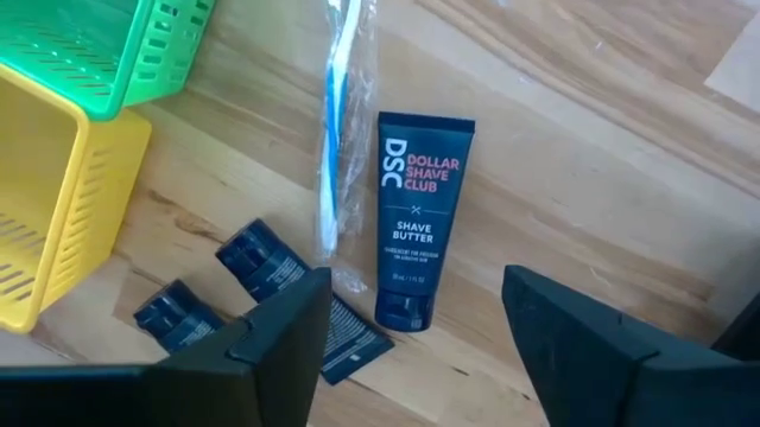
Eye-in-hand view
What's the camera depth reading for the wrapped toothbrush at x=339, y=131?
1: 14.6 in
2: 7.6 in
2
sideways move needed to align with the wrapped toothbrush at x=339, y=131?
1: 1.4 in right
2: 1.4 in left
2
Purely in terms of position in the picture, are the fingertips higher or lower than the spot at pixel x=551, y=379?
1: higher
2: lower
1
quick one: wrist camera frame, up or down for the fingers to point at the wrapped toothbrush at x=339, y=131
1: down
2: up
2
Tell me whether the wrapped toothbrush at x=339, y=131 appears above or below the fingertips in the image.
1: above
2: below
1
